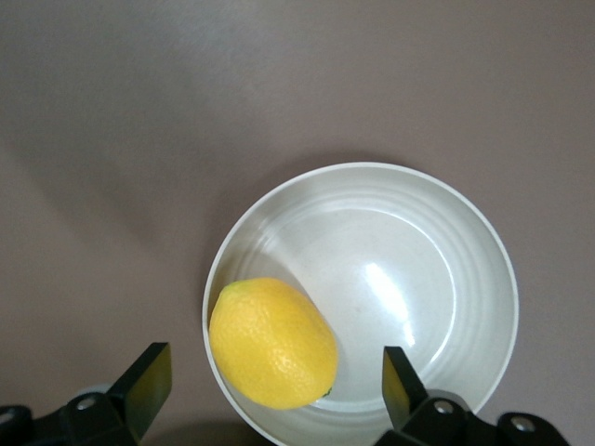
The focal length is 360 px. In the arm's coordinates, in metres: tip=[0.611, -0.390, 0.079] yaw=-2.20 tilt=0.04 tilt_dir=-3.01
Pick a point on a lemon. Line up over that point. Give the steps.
Lemon: at (273, 346)
Where the gripper would land: (279, 342)
Error right in the image: about -0.002 m
Error up in the image: about -0.002 m
Image right, in the arm's axes = (cos(yaw), sin(yaw)) = (cos(-2.20), sin(-2.20)) = (-0.589, -0.808)
Image up, in the arm's axes = (-sin(yaw), cos(yaw)) = (0.808, -0.589)
Move = error right * image right + error up * image up = -0.002 * (-0.589, -0.808) + (-0.002) * (0.808, -0.589) = (0.000, 0.003) m
Goal = tip + move = (0.611, -0.390) + (0.000, 0.003) = (0.611, -0.387) m
Length of the move = sqrt(0.000^2 + 0.003^2) = 0.003 m
Lined up before moving (within 0.02 m)? 0.003 < 0.02, so yes
